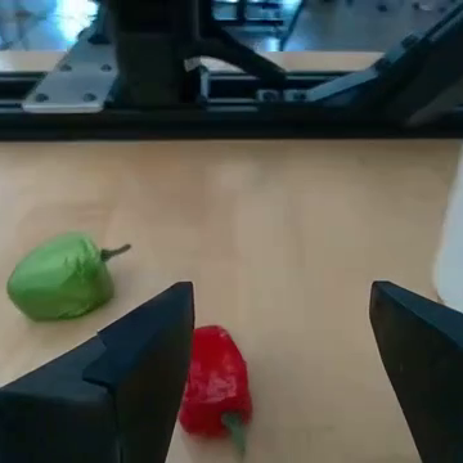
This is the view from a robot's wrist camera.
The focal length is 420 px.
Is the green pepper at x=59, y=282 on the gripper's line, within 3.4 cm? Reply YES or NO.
NO.
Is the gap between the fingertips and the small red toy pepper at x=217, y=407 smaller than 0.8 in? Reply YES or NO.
NO.
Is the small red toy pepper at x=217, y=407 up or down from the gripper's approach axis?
Down.
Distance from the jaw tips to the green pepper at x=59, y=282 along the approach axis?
Around 4.7 cm.
